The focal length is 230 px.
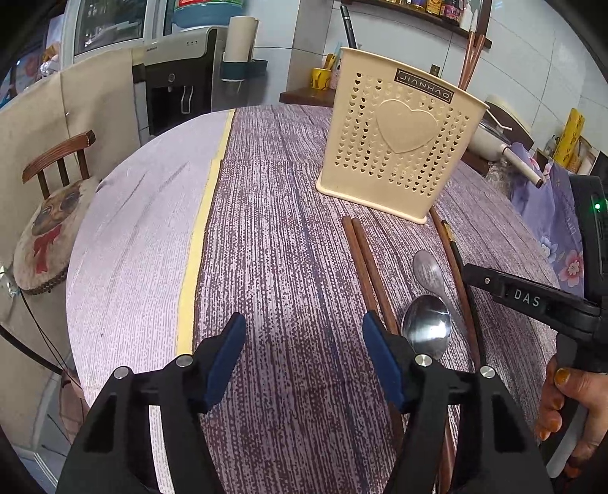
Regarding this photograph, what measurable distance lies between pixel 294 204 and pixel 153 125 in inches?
33.65

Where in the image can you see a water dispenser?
(178, 87)

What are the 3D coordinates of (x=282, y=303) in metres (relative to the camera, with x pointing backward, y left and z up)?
(-0.150, 0.014, -0.032)

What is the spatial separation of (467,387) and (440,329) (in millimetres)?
81

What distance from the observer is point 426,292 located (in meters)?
0.176

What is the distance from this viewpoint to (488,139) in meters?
0.516

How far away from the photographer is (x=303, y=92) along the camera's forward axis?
0.726m

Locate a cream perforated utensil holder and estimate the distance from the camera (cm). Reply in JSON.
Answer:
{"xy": [399, 140], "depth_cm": 17.9}

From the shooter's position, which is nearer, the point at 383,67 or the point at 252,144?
the point at 383,67

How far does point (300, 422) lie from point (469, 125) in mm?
257

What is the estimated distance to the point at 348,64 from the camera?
0.140 m

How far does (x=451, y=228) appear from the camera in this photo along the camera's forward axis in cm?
24.7

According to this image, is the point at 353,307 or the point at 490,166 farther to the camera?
the point at 490,166

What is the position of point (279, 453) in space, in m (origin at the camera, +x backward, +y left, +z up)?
(-0.087, 0.013, -0.103)

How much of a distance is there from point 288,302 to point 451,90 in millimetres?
216

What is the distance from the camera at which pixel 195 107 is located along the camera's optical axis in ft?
1.939

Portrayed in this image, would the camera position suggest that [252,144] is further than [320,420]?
Yes

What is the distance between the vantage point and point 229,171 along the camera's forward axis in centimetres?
24.5

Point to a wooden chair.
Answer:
(49, 212)

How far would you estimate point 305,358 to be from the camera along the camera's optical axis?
0.127 m
